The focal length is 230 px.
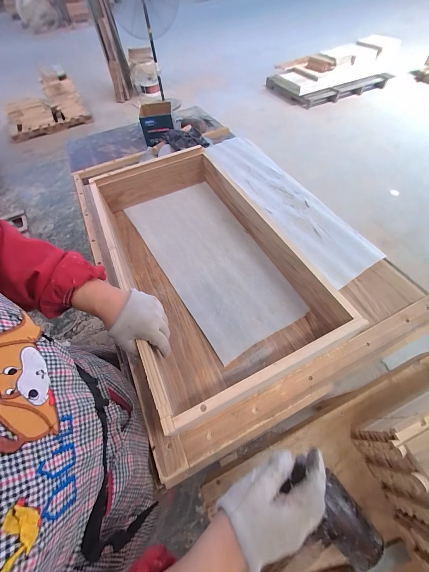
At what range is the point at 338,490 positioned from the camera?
34.6 centimetres

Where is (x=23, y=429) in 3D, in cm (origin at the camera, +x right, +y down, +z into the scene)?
(-14.3, 10.7, 17.1)

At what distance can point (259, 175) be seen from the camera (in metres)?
0.829

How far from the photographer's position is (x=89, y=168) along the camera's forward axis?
3.077 feet

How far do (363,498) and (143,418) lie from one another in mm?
402

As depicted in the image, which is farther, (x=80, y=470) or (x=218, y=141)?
(x=218, y=141)

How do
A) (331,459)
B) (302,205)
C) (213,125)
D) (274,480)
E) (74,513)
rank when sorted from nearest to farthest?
(74,513)
(274,480)
(331,459)
(302,205)
(213,125)

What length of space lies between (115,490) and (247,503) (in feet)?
0.518

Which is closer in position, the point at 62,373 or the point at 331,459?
the point at 62,373

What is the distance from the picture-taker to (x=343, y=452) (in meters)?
0.422

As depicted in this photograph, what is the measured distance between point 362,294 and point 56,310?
2.051 feet

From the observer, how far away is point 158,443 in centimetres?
38.1

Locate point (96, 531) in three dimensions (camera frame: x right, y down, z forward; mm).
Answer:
(-129, 268, 250)

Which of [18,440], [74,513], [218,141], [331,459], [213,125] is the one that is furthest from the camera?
[213,125]

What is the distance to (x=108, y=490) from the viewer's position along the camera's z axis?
0.271 metres

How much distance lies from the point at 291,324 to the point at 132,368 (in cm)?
34.5

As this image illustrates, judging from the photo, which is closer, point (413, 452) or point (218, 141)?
point (413, 452)

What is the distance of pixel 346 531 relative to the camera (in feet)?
1.066

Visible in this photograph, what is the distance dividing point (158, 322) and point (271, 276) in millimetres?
315

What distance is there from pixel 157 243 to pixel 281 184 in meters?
0.468

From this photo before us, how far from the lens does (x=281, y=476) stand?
0.259m

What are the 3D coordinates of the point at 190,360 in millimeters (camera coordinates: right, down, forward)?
(-51, 156, 478)

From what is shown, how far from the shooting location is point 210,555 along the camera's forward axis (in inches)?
8.65
